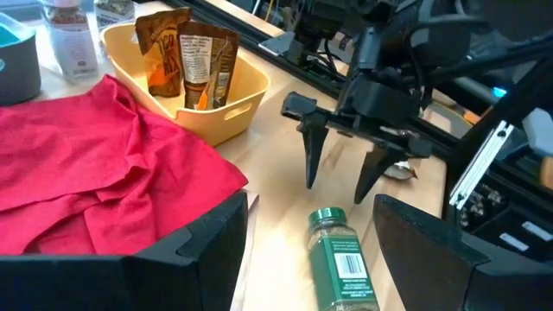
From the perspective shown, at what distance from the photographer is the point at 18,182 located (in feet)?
0.857

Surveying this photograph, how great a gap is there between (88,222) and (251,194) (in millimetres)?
159

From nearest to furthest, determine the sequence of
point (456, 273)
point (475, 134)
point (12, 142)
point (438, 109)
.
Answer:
point (456, 273) < point (12, 142) < point (475, 134) < point (438, 109)

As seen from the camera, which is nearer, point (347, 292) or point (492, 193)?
point (347, 292)

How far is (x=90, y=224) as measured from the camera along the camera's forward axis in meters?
0.244

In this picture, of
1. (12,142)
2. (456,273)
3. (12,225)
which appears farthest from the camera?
(12,142)

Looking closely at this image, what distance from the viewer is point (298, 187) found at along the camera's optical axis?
37.6 cm

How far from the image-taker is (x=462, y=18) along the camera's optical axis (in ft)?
0.822

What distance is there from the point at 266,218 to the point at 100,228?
0.542 feet

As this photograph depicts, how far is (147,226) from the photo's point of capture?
0.258 m

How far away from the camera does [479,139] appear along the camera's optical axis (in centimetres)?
45.3

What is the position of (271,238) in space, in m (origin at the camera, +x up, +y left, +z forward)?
(-0.090, 0.008, 0.311)

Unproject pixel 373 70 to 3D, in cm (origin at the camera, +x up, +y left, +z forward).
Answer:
(9.7, -10.4, 30.6)

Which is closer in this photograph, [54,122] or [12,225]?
[12,225]

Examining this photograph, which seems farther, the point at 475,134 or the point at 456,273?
the point at 475,134

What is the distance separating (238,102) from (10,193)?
0.768 feet

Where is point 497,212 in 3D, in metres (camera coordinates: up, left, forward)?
(-0.100, -0.400, 0.506)

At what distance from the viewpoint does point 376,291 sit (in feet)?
0.995

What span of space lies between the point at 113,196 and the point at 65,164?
0.230 ft

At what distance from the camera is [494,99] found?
2.072ft

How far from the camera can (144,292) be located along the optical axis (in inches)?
1.66

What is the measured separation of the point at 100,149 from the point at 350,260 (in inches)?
11.29

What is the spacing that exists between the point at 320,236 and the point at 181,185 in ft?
0.513
